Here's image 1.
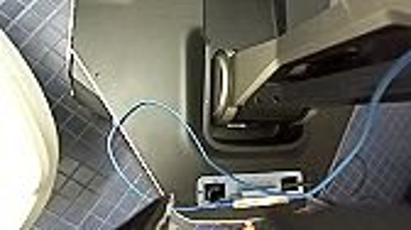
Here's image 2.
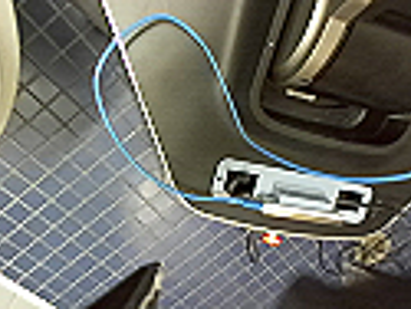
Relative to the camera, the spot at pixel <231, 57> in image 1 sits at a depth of 326 millimeters.
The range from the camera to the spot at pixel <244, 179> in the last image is 366 millimeters.
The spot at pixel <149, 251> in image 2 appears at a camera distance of 797 millimeters.
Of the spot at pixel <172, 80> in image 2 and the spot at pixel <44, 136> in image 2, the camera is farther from the spot at pixel <44, 136> in image 2.
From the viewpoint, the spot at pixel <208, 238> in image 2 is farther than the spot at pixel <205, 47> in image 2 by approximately 500 millimeters.
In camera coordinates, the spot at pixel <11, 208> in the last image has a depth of 684 millimeters.
